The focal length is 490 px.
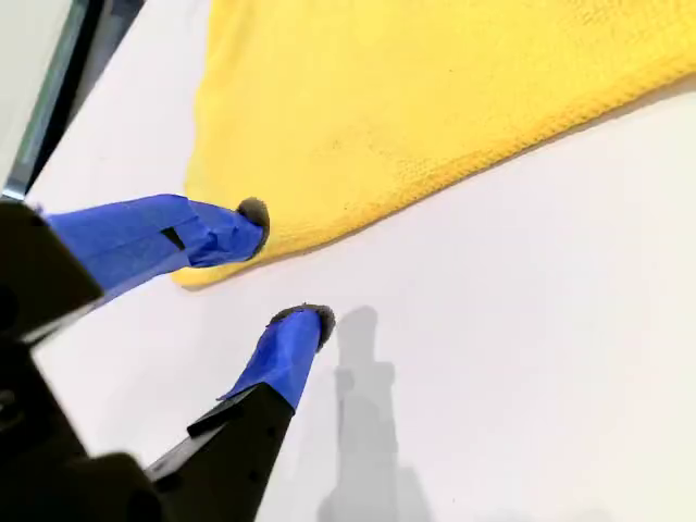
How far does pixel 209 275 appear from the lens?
0.753ft

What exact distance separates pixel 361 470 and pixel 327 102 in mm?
139

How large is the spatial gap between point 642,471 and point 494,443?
32 millimetres

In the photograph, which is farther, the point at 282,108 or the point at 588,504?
the point at 282,108

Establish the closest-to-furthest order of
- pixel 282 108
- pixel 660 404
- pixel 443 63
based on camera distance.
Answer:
pixel 660 404
pixel 443 63
pixel 282 108

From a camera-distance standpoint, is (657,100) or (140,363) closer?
(657,100)

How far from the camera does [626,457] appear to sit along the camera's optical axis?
10.3cm

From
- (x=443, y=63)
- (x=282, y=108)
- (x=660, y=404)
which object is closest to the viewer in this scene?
(x=660, y=404)

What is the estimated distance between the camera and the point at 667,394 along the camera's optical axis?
0.332 ft

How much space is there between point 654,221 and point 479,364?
0.175 ft

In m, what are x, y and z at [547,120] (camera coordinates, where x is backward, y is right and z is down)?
(-0.132, 0.052, -0.037)

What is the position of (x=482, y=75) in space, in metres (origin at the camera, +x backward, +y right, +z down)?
(-0.151, 0.040, -0.056)

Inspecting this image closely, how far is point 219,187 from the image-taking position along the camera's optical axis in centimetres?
24.7

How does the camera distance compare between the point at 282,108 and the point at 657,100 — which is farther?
the point at 282,108

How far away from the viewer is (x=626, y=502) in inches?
3.97

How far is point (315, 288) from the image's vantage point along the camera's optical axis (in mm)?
182

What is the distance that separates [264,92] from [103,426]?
19.2 cm

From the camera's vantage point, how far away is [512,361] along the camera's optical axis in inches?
4.89

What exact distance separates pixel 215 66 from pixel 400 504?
0.829 feet

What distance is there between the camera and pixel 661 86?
116 mm

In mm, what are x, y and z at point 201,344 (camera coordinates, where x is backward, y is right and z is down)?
(-222, -68, 38)

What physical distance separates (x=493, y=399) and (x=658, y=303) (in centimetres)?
4.4

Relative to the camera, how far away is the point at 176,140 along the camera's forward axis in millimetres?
315
